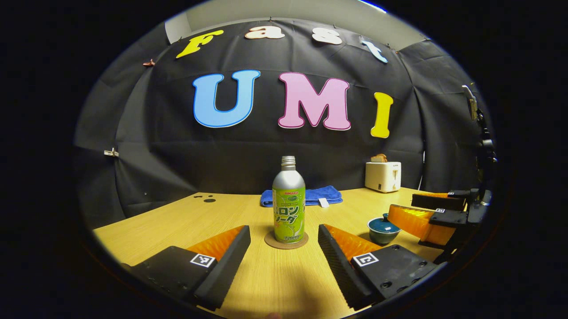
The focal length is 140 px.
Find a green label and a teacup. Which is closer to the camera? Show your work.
Green label: at (288, 203), depth ~ 23.7 cm
Teacup: at (383, 227), depth ~ 18.1 cm
Depths: 18.1 < 23.7
Closer to the camera: teacup
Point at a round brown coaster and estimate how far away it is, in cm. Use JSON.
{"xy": [286, 245], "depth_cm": 23.7}
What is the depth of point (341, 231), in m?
0.120
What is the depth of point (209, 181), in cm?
60.1
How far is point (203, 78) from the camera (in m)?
0.486
